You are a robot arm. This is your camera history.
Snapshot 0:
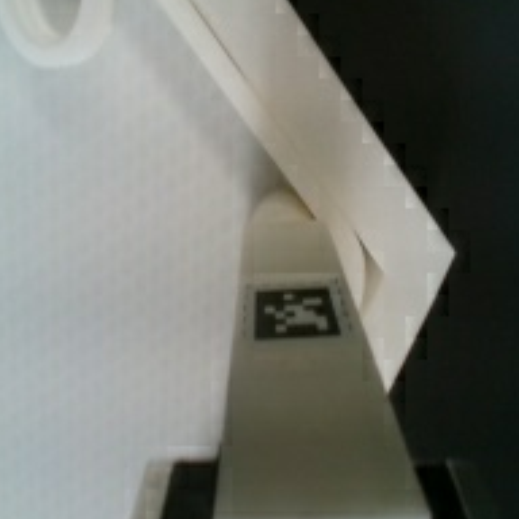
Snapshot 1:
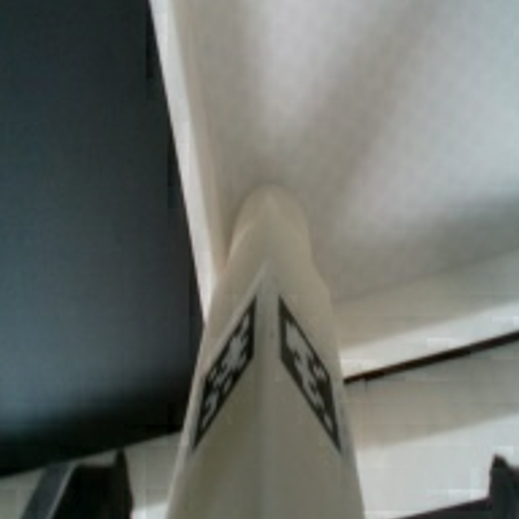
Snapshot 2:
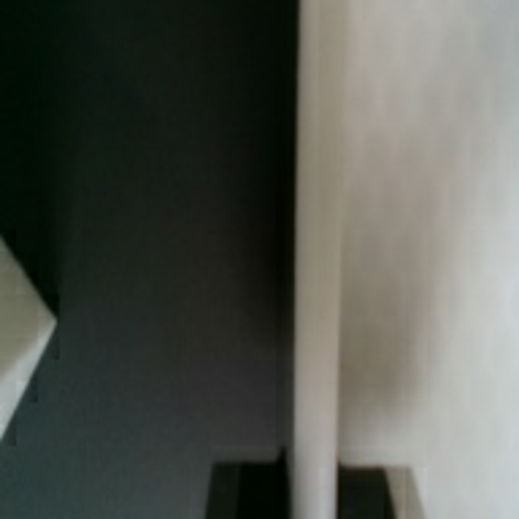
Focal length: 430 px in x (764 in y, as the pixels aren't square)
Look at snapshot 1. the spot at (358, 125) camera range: 17.1cm
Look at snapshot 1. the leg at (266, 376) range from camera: 8.8cm
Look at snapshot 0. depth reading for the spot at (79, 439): 20.0cm
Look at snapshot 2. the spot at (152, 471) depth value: 10.5cm
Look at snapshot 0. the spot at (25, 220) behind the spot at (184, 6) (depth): 3.7cm
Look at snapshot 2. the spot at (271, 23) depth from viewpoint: 8.8cm
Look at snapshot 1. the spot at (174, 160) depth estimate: 18.0cm
